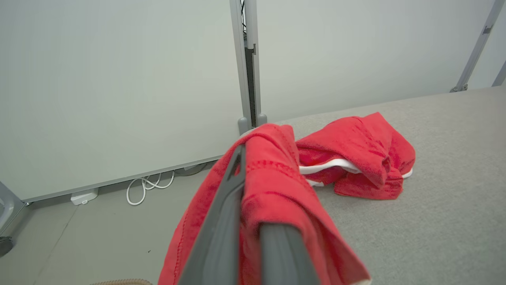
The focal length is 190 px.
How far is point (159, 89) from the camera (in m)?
0.623
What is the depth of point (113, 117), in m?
0.633
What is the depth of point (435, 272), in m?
0.191
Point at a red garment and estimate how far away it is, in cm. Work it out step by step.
Location: (361, 139)
Edges: (351, 117), (363, 197)
Size in the image = sqrt((363 - 351)^2 + (197 - 117)^2) = 81 px
Real size ≈ 11.3 cm
Distance = focal length * real size / size in the image = 190 * 11.3 / 81 = 26.5 cm
